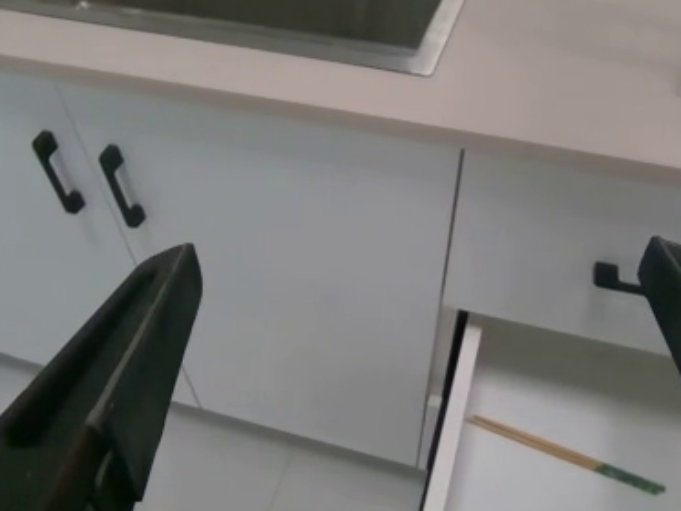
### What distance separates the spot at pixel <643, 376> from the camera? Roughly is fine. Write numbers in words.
Seventy-three centimetres.

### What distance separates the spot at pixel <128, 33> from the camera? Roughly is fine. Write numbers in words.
Fifty-two centimetres.

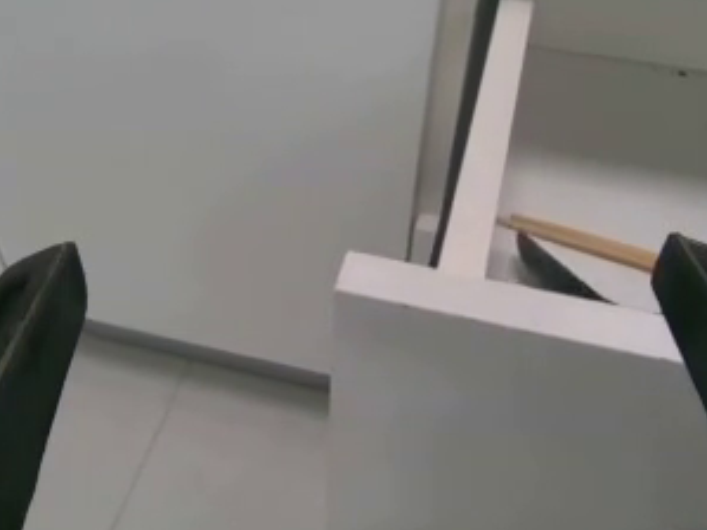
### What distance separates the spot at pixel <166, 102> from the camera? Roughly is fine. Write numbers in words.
Fifty centimetres.

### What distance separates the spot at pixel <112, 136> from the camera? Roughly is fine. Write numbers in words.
Fifty-three centimetres.

